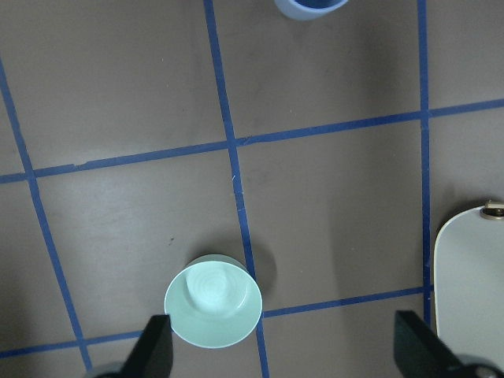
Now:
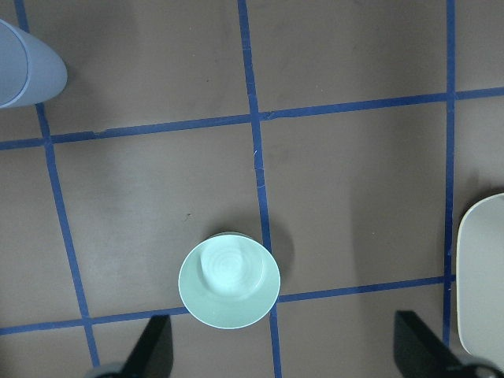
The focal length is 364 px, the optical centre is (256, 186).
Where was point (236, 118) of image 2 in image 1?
[213, 145]
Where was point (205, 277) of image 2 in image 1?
[191, 297]
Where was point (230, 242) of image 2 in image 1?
[214, 265]
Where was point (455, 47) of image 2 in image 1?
[427, 66]
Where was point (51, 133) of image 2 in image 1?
[33, 167]
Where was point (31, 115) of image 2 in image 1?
[13, 151]
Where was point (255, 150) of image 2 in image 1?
[233, 175]
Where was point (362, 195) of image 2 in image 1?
[341, 213]
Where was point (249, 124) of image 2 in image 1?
[226, 150]
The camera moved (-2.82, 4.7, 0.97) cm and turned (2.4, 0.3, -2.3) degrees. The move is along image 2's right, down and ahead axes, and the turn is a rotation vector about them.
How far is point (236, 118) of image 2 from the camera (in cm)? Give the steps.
Same point in image 1: (213, 145)
Lens distortion: small
Corrected for the turn = (213, 145) rotated by (-2.4, -0.3, 2.3) degrees = (213, 159)
Parallax in y = 159 − 118 = 41 px
Pixels from centre = 159 − 186 = -27 px
Depth = (focal length × move down − pixels from centre × move ahead) / parallax = (364 × 4.7 − (-27) × 0.97) / 41 = (1710.8 − (-26.19)) / 41 = 1736.99 / 41 = 42.4 cm
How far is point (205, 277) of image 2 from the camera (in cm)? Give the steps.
Same point in image 1: (191, 297)
Lens distortion: small
Corrected for the turn = (191, 297) rotated by (-2.4, -0.3, 2.3) degrees = (183, 311)
Parallax in y = 311 − 277 = 34 px
Pixels from centre = 311 − 186 = 125 px
Depth = (focal length × move down − pixels from centre × move ahead) / parallax = (364 × 4.7 − 125 × 0.97) / 34 = (1710.8 − 121.25) / 34 = 1589.55 / 34 = 46.8 cm
